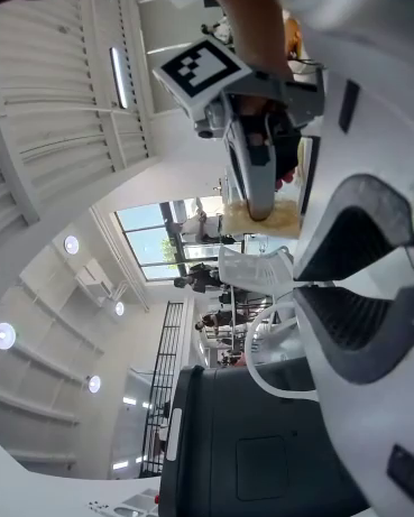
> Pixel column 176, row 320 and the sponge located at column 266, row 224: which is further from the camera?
Pixel column 176, row 320 is the more distant one.
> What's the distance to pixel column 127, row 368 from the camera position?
It's about 4.92 metres away.
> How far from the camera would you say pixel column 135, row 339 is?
Depth: 5.96 metres.
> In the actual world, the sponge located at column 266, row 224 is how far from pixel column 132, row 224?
Around 6.16 metres, point to point.
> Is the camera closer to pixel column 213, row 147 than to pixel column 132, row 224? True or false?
True.
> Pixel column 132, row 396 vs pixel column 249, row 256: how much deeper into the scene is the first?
3.14 metres, approximately.
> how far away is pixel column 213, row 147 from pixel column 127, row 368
I get 7.46 metres.
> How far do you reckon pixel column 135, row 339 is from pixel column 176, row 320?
I'd say 1.94 metres.
